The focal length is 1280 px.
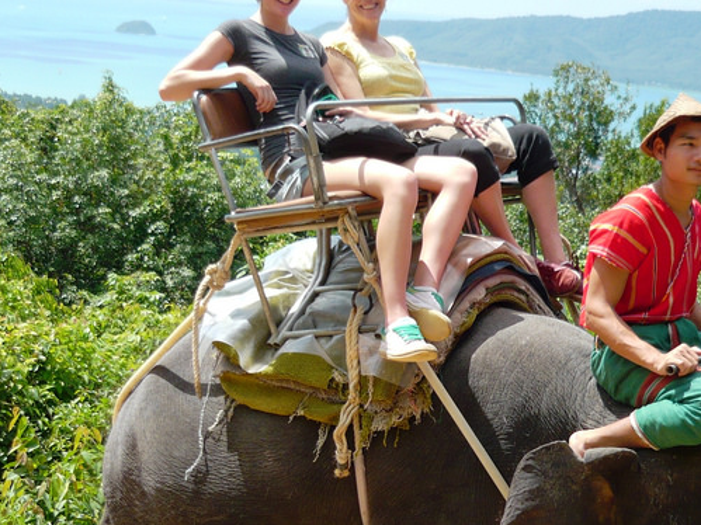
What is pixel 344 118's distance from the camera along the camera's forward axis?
13.0 ft

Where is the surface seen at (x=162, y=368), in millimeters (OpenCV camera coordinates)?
(-607, 346, 4222)

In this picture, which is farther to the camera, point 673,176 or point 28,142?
point 28,142

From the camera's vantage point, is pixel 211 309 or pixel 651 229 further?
pixel 211 309

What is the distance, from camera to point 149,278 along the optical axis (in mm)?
13548

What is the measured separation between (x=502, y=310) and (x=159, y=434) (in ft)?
3.76

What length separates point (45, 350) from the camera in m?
9.01

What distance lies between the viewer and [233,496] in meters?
3.73

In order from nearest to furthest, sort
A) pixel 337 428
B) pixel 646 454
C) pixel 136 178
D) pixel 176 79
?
1. pixel 646 454
2. pixel 337 428
3. pixel 176 79
4. pixel 136 178

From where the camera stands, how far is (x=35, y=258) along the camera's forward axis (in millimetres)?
18112

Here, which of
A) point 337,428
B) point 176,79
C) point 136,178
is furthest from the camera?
point 136,178

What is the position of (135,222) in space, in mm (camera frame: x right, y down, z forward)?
(-2854, -518, 17645)

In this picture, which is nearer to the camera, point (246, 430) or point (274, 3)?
point (246, 430)

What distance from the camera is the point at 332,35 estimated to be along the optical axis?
429cm

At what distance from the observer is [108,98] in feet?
62.4

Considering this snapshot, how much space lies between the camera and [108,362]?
9.06 m

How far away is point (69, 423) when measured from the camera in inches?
318

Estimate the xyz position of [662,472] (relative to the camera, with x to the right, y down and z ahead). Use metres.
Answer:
(0.72, 0.49, 2.91)

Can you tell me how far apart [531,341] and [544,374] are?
14cm

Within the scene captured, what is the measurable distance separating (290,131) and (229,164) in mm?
16048

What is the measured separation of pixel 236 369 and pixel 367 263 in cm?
51

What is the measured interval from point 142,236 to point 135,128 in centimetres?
205

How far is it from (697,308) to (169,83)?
179 centimetres
